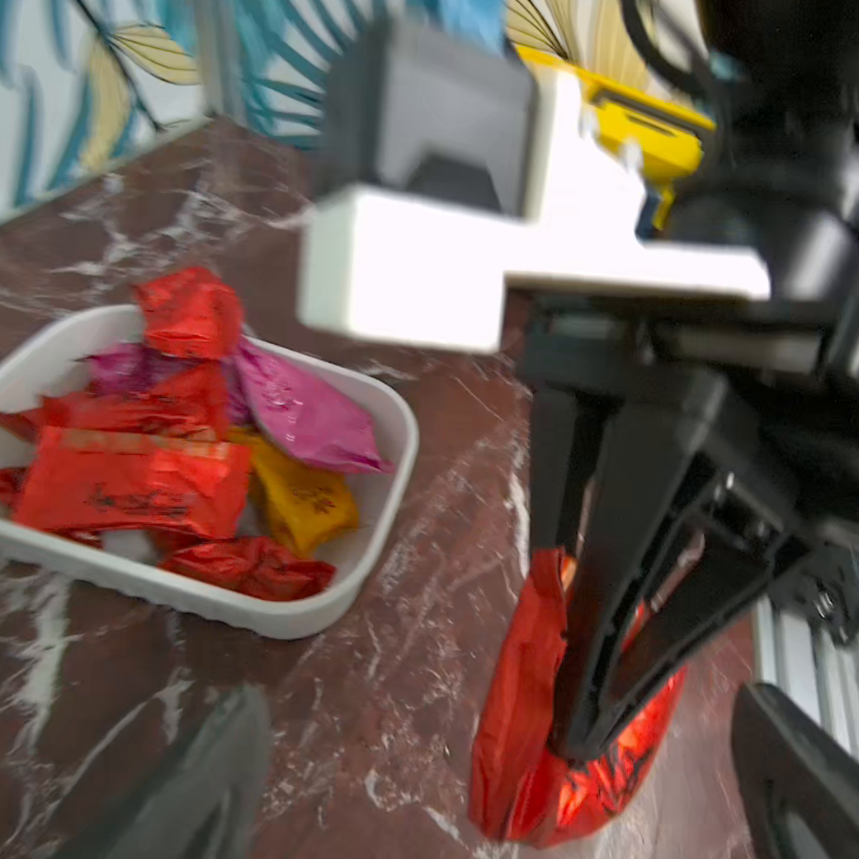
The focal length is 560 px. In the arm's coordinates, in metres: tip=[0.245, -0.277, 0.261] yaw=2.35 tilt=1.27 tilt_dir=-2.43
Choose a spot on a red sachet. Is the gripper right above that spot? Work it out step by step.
Red sachet: at (540, 802)
Going straight down, the gripper lands at: (454, 774)
Gap right in the picture ≈ 0.019 m
Gap up in the picture ≈ -0.005 m
Picture right, in the arm's axes = (cos(yaw), sin(yaw)) = (cos(2.35), sin(2.35)) = (-0.703, 0.711)
Picture up, in the arm's axes = (-sin(yaw), cos(yaw)) = (-0.711, -0.703)
Move = gap right × picture right + gap up × picture up = 0.019 × (-0.703, 0.711) + (-0.005) × (-0.711, -0.703) = (-0.010, 0.017) m
Goal = tip + move = (0.245, -0.277) + (-0.010, 0.017) = (0.235, -0.260) m
Length of the move = √((-0.010)² + 0.017²) = 0.01972 m
Lined up (within 0.02 m)? 0.01972 < 0.02, so yes
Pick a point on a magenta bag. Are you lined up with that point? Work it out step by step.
Magenta bag: at (314, 424)
Going straight down, the gripper lands at: (454, 774)
Gap right in the picture ≈ -0.078 m
Gap up in the picture ≈ 0.210 m
Picture right, in the arm's axes = (cos(yaw), sin(yaw)) = (cos(2.35), sin(2.35)) = (-0.703, 0.711)
Picture up, in the arm's axes = (-sin(yaw), cos(yaw)) = (-0.711, -0.703)
Move = gap right × picture right + gap up × picture up = -0.078 × (-0.703, 0.711) + 0.210 × (-0.711, -0.703) = (-0.094, -0.203) m
Goal = tip + move = (0.245, -0.277) + (-0.094, -0.203) = (0.151, -0.480) m
Length of the move = √((-0.094)² + (-0.203)²) = 0.224 m
Lined up (within 0.02 m)? 0.224 ≥ 0.02, so no
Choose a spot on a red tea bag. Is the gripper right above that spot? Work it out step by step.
Red tea bag: at (100, 479)
Going straight down, the gripper lands at: (454, 774)
Gap right in the picture ≈ -0.178 m
Gap up in the picture ≈ 0.150 m
Picture right, in the arm's axes = (cos(yaw), sin(yaw)) = (cos(2.35), sin(2.35)) = (-0.703, 0.711)
Picture up, in the arm's axes = (-sin(yaw), cos(yaw)) = (-0.711, -0.703)
Move = gap right × picture right + gap up × picture up = -0.178 × (-0.703, 0.711) + 0.150 × (-0.711, -0.703) = (0.018, -0.232) m
Goal = tip + move = (0.245, -0.277) + (0.018, -0.232) = (0.263, -0.509) m
Length of the move = √(0.018² + (-0.232)²) = 0.233 m
Lined up (within 0.02 m)? 0.233 ≥ 0.02, so no
